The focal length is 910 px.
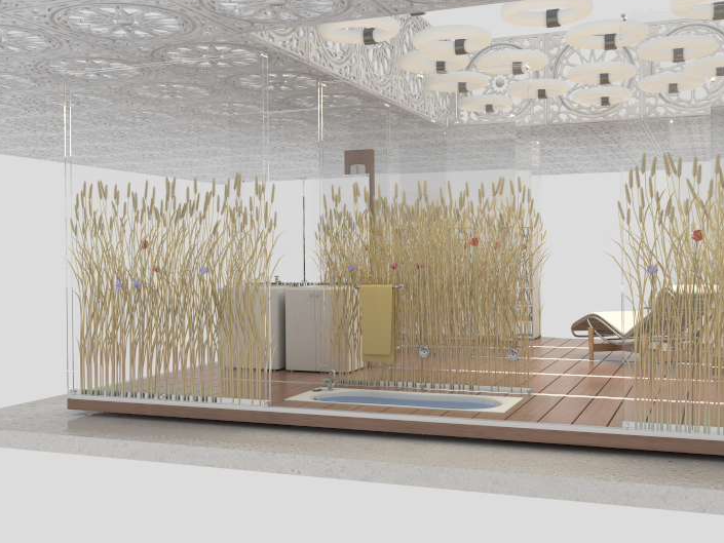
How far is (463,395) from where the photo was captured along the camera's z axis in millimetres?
7164

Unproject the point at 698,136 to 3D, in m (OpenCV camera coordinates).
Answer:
(2.04, -0.82, 5.58)

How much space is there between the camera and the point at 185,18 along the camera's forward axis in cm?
638

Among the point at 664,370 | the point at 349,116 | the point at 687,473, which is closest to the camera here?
the point at 687,473

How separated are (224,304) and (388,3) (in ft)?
8.09

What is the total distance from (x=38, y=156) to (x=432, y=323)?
9660 mm

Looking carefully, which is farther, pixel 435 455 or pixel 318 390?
pixel 318 390

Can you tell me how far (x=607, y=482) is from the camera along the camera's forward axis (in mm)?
5149

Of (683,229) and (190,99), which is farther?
(190,99)

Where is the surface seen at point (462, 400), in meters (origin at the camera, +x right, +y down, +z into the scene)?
(0.78, 1.01, 7.16)

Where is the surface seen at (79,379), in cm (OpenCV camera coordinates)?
(-227, 87, 726)

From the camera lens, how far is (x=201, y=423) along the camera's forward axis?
6.94m

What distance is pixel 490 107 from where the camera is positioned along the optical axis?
7.29 m

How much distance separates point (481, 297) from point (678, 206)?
2.07 meters

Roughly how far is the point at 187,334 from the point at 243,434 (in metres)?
0.93

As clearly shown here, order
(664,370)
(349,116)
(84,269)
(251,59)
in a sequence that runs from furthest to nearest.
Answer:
(349,116)
(84,269)
(251,59)
(664,370)

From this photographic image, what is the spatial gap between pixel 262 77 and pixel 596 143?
8590 millimetres

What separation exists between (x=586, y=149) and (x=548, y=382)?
7743mm

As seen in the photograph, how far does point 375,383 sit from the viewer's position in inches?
303

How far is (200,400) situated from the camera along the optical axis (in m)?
6.86

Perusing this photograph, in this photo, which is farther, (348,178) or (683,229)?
(348,178)

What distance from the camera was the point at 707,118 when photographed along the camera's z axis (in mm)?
5557

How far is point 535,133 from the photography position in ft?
42.1
